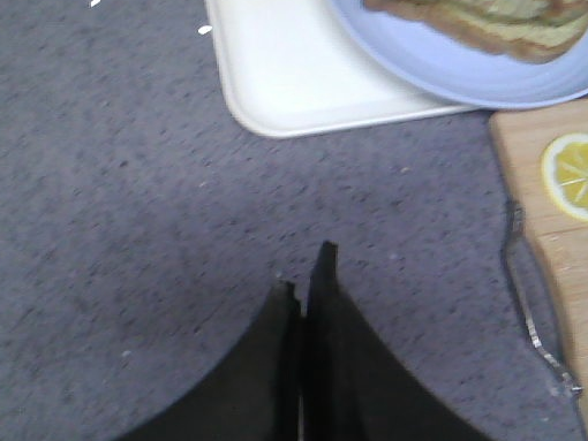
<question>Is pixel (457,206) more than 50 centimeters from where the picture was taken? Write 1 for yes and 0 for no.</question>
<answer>0</answer>
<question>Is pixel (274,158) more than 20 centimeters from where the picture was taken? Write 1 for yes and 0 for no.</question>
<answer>1</answer>
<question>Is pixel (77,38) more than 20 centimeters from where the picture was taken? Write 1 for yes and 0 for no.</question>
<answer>1</answer>
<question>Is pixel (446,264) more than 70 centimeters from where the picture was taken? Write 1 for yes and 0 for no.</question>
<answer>0</answer>
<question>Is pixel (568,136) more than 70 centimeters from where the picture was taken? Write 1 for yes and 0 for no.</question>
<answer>0</answer>
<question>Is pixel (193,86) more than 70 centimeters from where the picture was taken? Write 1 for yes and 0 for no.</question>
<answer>0</answer>
